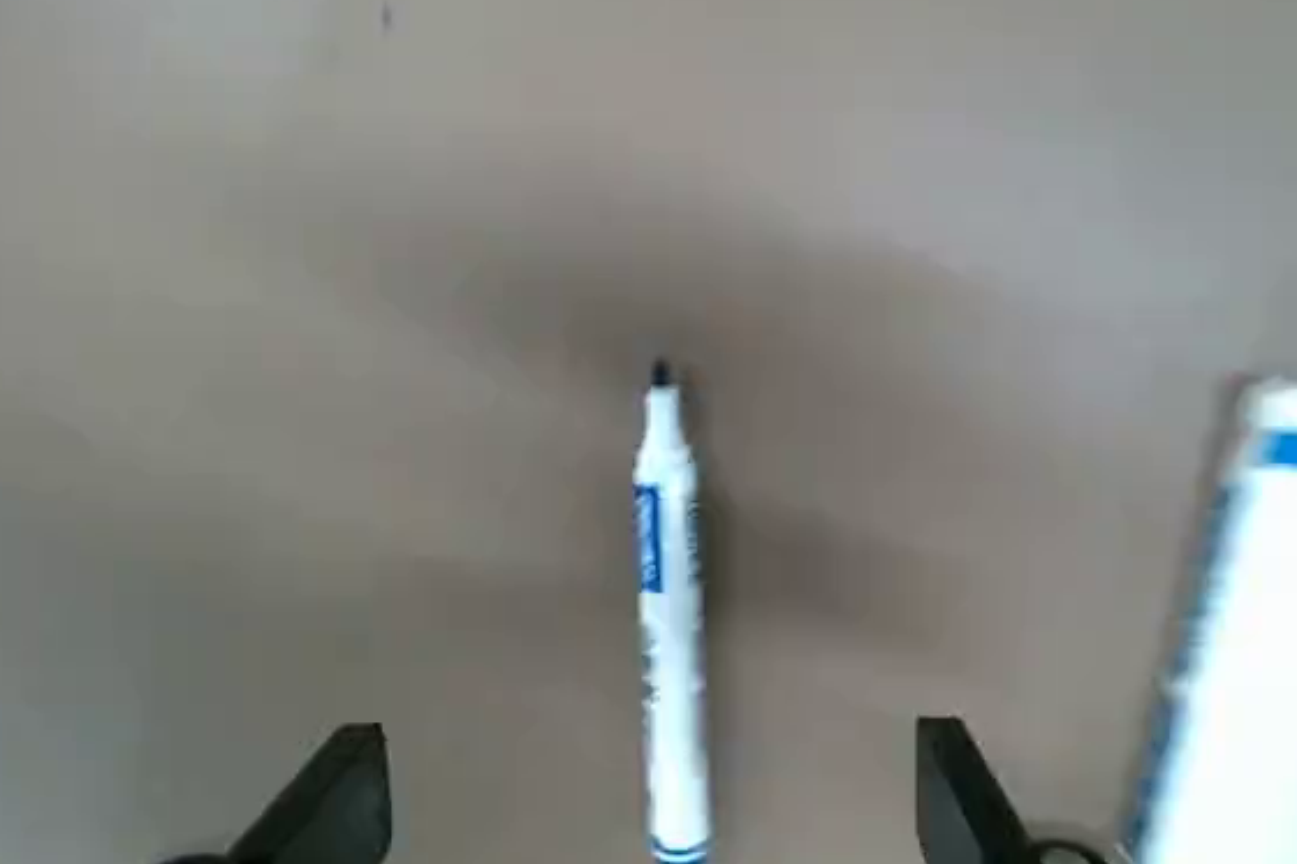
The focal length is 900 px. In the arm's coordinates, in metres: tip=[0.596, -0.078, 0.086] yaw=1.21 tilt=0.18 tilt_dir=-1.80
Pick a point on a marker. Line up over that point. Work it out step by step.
Marker: pixel (677, 814)
Where the gripper would land: (734, 575)
Offset right in the picture ~ -0.014 m
Offset up in the picture ~ -0.065 m
Picture right, in the arm's axes = (cos(yaw), sin(yaw)) = (cos(1.21), sin(1.21)) = (0.353, 0.936)
Picture up, in the arm's axes = (-sin(yaw), cos(yaw)) = (-0.936, 0.353)
Move = offset right * picture right + offset up * picture up = -0.014 * (0.353, 0.936) + (-0.065) * (-0.936, 0.353) = (0.056, -0.036) m
Target = tip + move = (0.596, -0.078) + (0.056, -0.036) = (0.652, -0.114) m
Length of the move = sqrt(0.056**2 + (-0.036)**2) = 0.067 m
Lined up before moving (within 0.02 m)? 0.067 >= 0.02, so no
